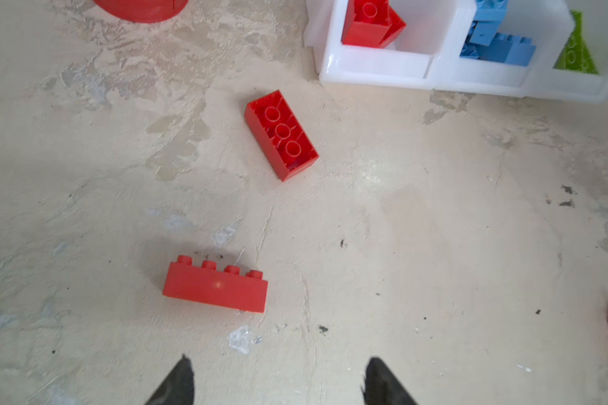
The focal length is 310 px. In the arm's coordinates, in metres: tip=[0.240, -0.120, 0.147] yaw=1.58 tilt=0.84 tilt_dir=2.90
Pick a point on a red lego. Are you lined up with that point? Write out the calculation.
Red lego: at (214, 286)
Where the gripper would land if lowered vertically: (223, 340)
Offset right in the picture ≈ -0.012 m
Offset up in the picture ≈ 0.032 m
Picture right, in the arm's axes = (cos(yaw), sin(yaw)) = (cos(1.58), sin(1.58)) = (-0.009, 1.000)
Picture up, in the arm's axes = (-sin(yaw), cos(yaw)) = (-1.000, -0.009)
Move = offset right × picture right + offset up × picture up = -0.012 × (-0.009, 1.000) + 0.032 × (-1.000, -0.009) = (-0.032, -0.012) m
Goal = tip + move = (0.240, -0.120) + (-0.032, -0.012) = (0.208, -0.132) m
Distance to move = √((-0.032)² + (-0.012)²) = 0.034 m
Lined up (within 0.02 m)? 0.034 ≥ 0.02, so no
